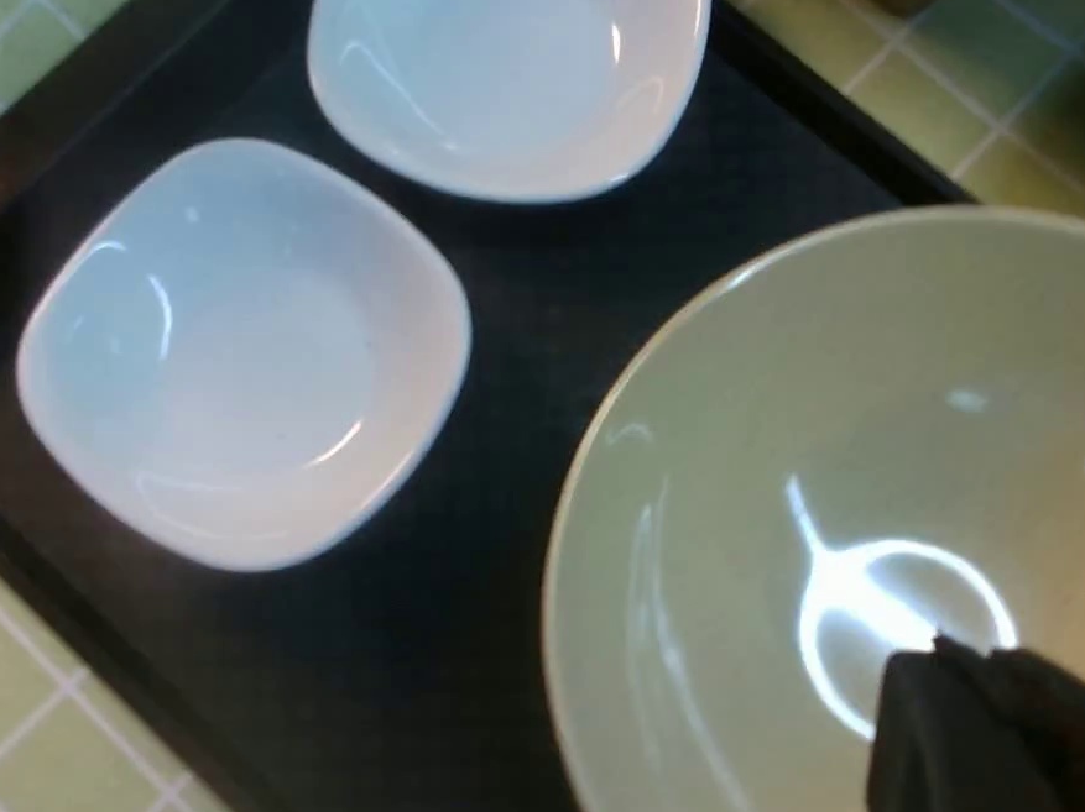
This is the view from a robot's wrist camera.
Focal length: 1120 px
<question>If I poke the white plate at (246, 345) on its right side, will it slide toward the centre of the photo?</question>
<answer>no</answer>
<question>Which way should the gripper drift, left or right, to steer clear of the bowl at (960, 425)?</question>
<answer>left</answer>
